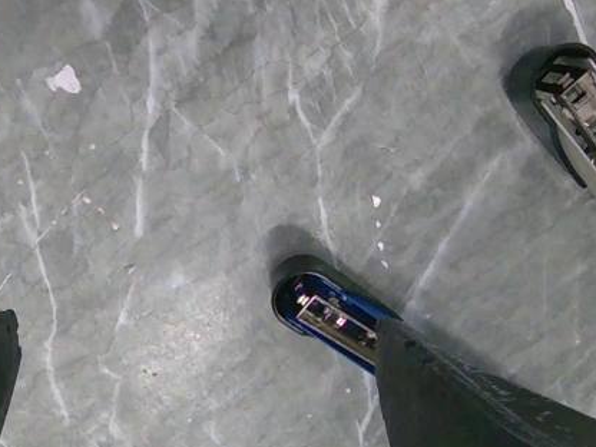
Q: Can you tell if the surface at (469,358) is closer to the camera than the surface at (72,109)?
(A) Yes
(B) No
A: (B) No
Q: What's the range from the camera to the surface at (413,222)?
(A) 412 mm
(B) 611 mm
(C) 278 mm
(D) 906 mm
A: (C) 278 mm
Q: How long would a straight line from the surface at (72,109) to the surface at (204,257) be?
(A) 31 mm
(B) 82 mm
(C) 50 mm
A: (B) 82 mm
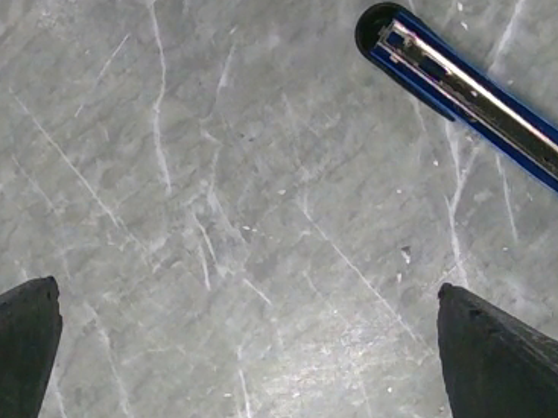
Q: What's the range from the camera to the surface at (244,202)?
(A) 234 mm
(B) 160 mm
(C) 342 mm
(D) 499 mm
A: (C) 342 mm
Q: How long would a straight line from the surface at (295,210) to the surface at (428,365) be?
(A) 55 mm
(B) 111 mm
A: (B) 111 mm
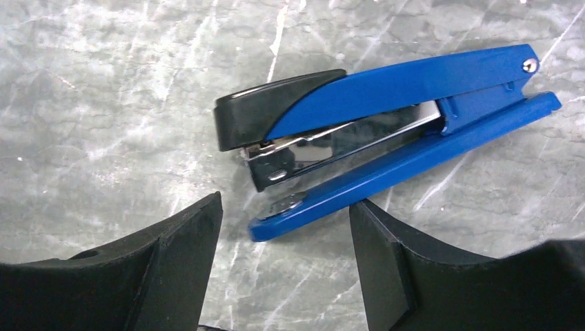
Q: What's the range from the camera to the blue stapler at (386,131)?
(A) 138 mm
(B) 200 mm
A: (A) 138 mm
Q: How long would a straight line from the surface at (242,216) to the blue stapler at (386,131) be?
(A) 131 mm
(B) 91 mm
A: (B) 91 mm
